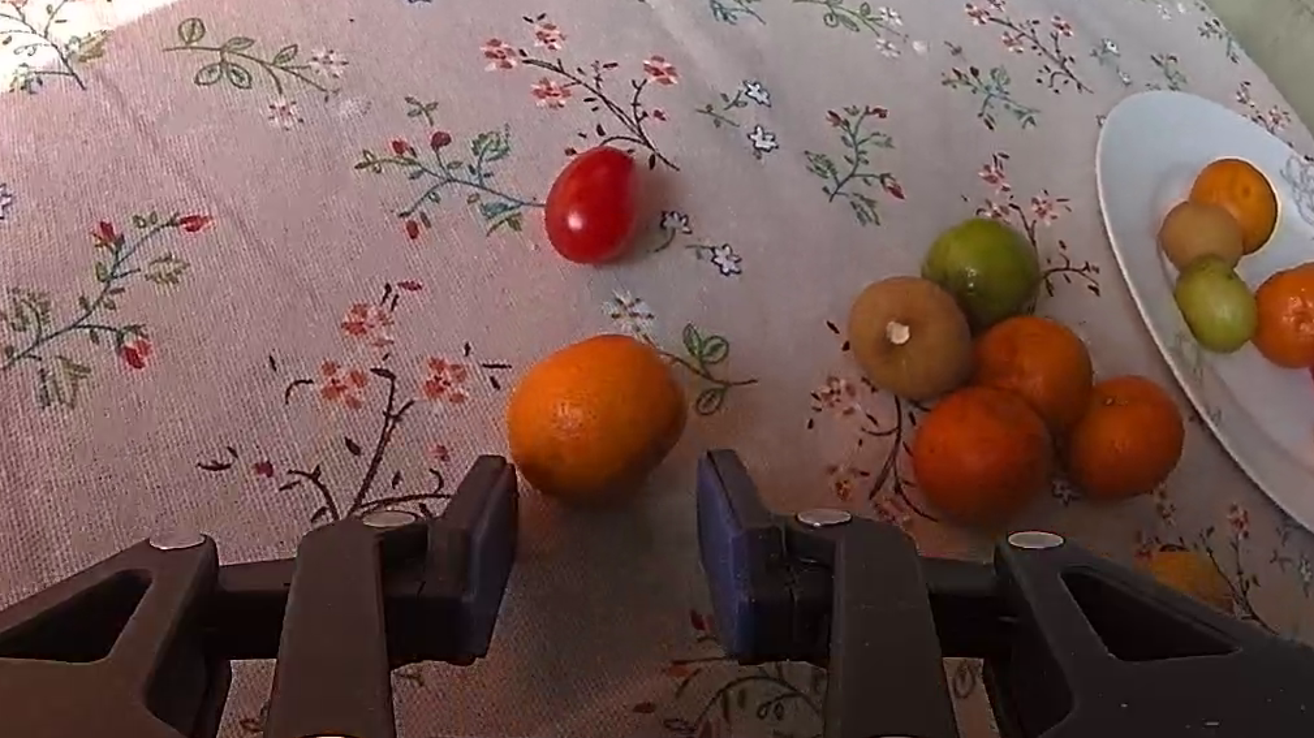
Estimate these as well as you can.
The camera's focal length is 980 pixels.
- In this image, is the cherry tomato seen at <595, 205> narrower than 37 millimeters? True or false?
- True.
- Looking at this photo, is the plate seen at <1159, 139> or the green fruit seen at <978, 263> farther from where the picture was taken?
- The plate is farther.
